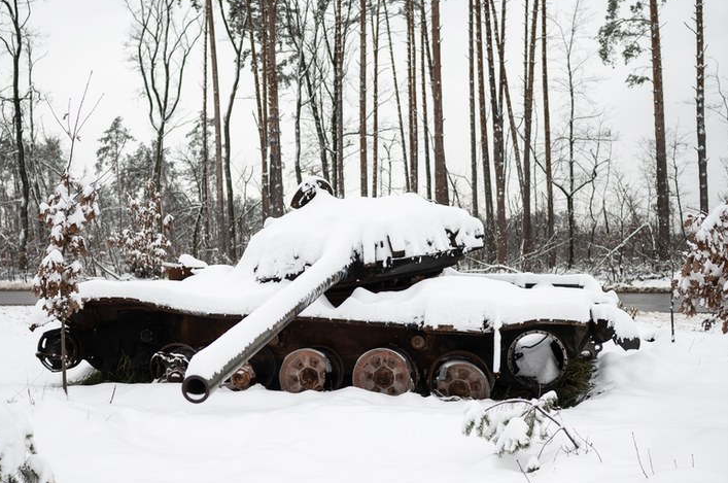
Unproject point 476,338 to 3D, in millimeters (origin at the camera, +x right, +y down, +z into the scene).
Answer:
(1038, 902, 5002)

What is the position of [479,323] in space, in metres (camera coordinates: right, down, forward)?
(0.99, 0.71, 4.65)

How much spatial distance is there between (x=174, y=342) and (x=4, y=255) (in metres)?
21.9

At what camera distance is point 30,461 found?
221cm

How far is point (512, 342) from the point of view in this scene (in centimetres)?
484

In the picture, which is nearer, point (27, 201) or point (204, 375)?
point (204, 375)

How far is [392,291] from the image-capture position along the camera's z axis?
532 centimetres

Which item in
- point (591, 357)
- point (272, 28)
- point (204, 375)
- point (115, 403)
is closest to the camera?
point (204, 375)

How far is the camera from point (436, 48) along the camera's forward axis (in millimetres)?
11532

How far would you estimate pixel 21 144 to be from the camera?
66.0 feet

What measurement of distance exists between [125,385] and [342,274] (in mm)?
2374

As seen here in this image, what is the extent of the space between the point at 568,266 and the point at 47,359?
633 inches

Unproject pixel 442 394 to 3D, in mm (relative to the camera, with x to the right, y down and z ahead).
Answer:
(715, 1412, 4919)

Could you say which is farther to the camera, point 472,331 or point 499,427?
point 472,331

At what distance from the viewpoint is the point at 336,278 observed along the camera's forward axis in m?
4.69

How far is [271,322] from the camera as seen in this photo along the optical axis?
3.75m

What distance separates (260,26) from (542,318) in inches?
706

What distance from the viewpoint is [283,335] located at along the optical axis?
517 cm

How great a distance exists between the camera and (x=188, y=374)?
2841mm

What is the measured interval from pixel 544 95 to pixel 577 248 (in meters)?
8.45

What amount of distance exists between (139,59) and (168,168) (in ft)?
44.8

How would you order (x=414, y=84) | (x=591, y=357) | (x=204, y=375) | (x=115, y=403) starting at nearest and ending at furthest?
(x=204, y=375) → (x=115, y=403) → (x=591, y=357) → (x=414, y=84)

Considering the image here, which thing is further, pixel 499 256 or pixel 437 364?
pixel 499 256
